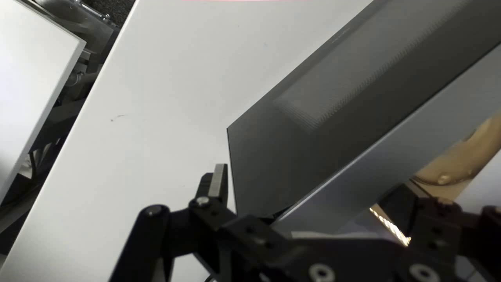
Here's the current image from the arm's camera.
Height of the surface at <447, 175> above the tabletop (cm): 5
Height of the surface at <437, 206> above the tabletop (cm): 27
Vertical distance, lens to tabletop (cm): 36
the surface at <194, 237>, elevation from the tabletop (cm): 26
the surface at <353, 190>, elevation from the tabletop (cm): 25
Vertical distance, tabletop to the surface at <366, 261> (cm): 30
